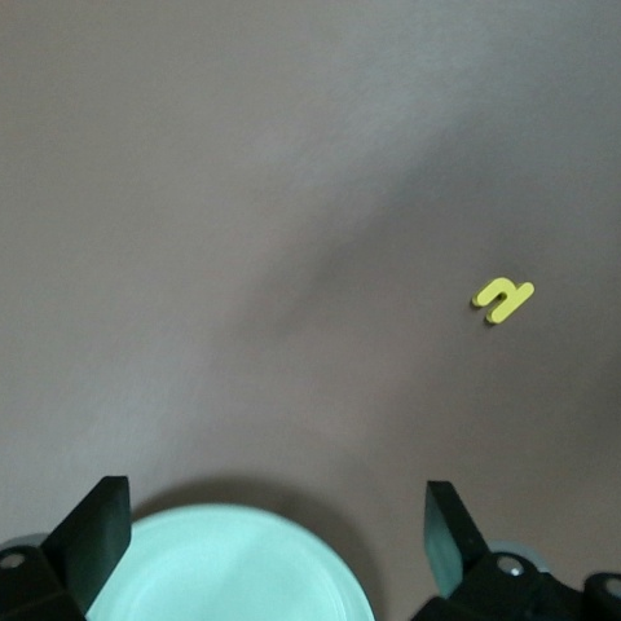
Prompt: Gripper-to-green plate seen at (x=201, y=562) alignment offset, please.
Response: 2 in left, 4 in down.

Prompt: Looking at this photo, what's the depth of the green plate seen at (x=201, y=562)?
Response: 12 in.

